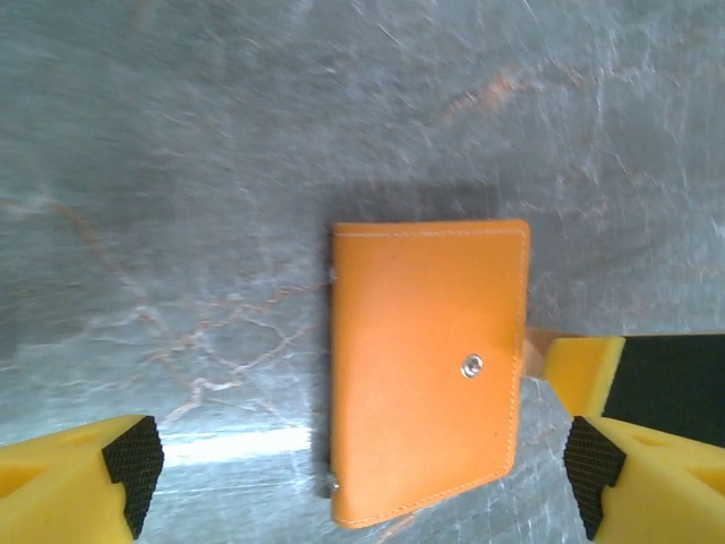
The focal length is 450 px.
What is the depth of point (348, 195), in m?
0.149
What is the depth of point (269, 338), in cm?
14.4
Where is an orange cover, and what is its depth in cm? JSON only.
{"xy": [428, 295], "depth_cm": 15.1}
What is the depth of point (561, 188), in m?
0.197
